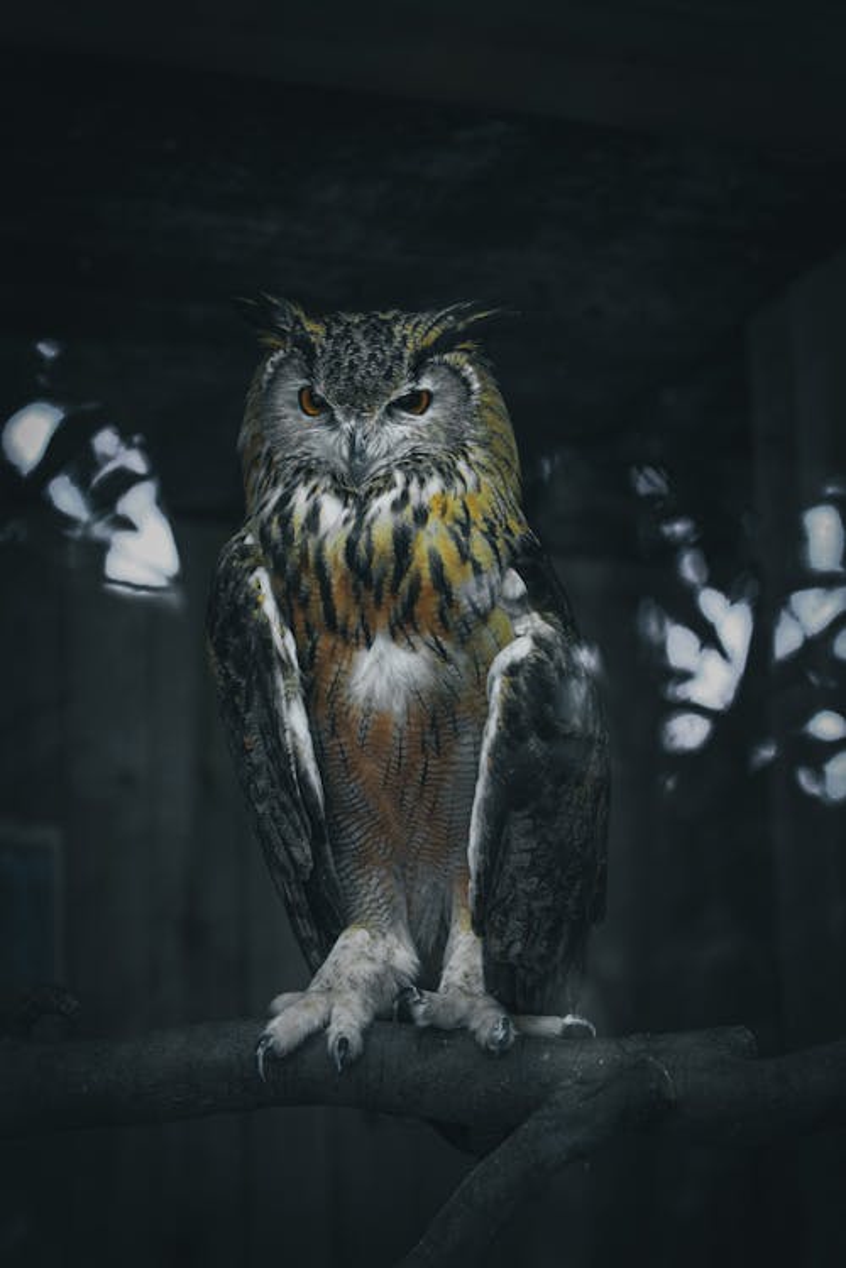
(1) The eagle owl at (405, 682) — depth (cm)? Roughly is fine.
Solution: Maybe 155 cm.
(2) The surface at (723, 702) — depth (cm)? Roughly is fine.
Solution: Maybe 158 cm.
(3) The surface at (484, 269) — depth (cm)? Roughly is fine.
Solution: Maybe 159 cm.
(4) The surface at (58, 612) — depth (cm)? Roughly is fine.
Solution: Maybe 157 cm.
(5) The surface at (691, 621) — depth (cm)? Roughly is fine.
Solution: Maybe 162 cm.
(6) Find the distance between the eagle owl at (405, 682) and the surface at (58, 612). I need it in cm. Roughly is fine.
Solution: It comes to 25 cm.
